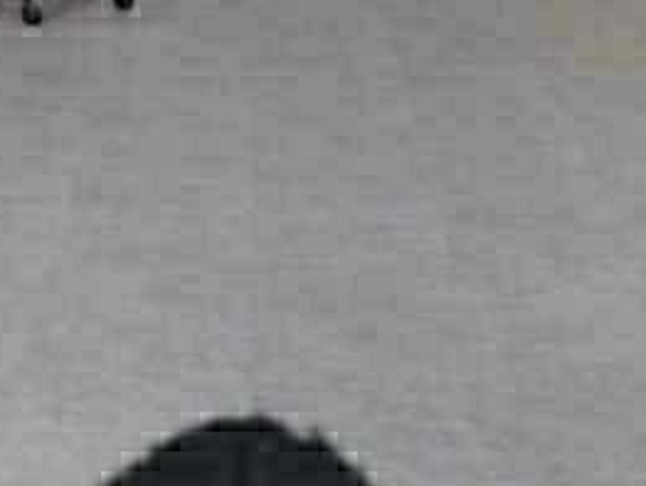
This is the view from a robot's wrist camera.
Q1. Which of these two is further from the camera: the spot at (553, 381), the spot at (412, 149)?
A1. the spot at (412, 149)

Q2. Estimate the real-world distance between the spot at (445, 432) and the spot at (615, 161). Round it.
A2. 1.5 m

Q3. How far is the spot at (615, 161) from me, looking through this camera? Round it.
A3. 3.9 m

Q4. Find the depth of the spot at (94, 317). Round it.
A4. 3.0 m

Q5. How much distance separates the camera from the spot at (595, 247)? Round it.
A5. 3.4 m

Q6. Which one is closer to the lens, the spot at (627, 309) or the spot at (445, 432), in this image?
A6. the spot at (445, 432)

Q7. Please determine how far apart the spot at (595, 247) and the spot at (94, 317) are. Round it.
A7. 1.1 m

